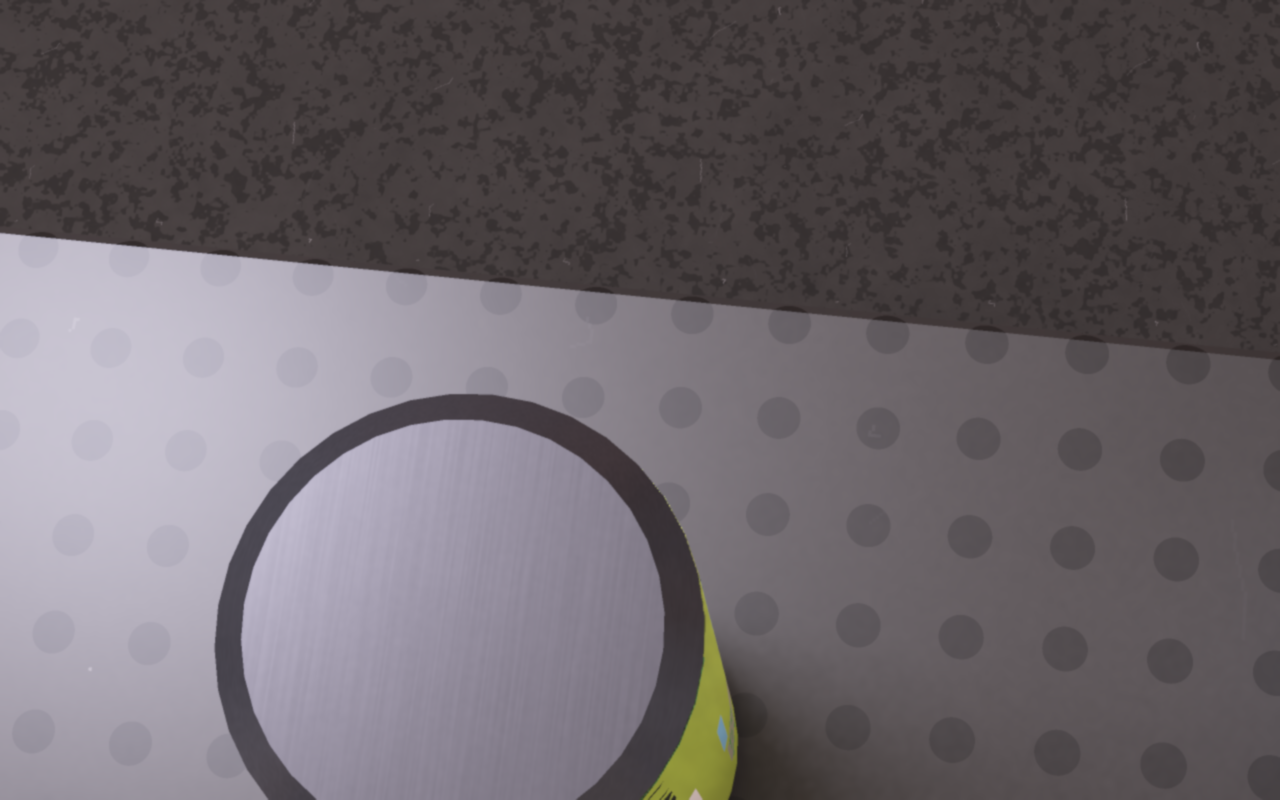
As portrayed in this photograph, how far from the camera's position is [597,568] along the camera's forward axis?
0.213 m

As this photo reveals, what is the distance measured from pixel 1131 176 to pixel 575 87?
293 millimetres

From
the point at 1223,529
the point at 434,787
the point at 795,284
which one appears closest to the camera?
the point at 434,787

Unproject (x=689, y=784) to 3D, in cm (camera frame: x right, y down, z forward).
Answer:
(0.6, 4.7, 24.8)

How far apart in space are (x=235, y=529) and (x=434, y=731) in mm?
155

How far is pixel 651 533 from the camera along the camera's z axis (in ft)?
0.704

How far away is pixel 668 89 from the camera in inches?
42.07

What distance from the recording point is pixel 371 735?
21.0cm

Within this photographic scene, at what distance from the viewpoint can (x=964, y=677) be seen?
13.39 inches

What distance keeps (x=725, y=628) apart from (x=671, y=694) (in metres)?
0.135

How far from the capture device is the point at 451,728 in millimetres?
210

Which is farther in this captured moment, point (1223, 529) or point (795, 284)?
point (795, 284)

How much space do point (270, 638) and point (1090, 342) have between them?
18.6cm

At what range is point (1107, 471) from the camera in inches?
13.68

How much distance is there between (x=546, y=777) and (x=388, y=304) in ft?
0.560

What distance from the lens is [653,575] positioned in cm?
21.3

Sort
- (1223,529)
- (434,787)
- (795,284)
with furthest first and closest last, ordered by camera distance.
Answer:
(795,284) > (1223,529) > (434,787)

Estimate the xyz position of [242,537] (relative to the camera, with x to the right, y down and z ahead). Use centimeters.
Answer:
(-4.3, 1.5, 22.1)

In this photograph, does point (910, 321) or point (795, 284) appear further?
point (795, 284)

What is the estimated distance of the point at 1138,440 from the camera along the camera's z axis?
0.349 meters

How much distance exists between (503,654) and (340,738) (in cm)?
1.9

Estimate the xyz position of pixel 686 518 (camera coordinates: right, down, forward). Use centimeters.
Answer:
(0.8, 2.1, 35.1)
